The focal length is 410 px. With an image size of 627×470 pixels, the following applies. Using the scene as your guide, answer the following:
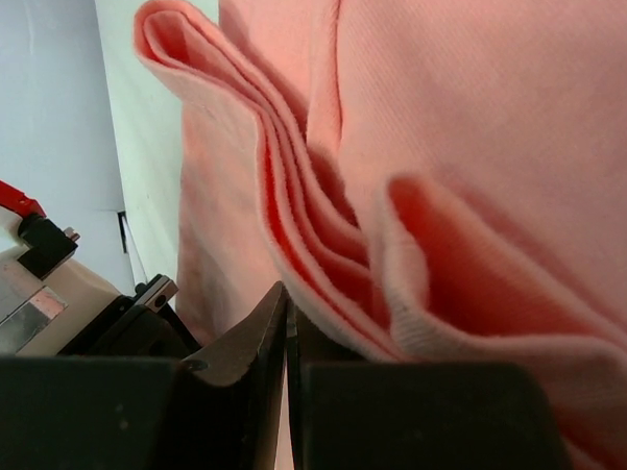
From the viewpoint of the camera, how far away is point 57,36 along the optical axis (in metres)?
0.582

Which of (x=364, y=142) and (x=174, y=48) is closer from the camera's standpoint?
(x=364, y=142)

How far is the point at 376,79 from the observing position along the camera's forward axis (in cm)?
7.9

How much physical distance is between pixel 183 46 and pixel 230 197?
54mm

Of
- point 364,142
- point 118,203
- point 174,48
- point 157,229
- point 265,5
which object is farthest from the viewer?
point 118,203

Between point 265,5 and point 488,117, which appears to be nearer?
point 488,117

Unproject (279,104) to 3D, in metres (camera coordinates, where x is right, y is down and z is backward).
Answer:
(-0.009, -0.034, -0.107)

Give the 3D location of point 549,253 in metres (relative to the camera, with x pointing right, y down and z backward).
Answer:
(0.036, 0.003, -0.062)

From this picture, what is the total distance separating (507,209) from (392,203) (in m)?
0.022

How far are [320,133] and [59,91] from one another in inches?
26.91

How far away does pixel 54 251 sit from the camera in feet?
0.437

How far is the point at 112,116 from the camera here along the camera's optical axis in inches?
24.27

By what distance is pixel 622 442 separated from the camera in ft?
0.193

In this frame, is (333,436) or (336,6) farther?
(336,6)

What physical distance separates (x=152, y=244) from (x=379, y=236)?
46.7 cm

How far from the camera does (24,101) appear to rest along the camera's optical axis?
0.606 metres

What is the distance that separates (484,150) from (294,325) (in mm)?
60

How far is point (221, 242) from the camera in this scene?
0.176 metres

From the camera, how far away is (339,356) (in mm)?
80

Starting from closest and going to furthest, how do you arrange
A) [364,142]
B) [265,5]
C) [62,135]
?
[364,142], [265,5], [62,135]

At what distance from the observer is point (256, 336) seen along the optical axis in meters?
0.092

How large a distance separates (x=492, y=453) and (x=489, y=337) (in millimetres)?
44

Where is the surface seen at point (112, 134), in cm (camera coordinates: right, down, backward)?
(-34.6, -17.2, -69.6)
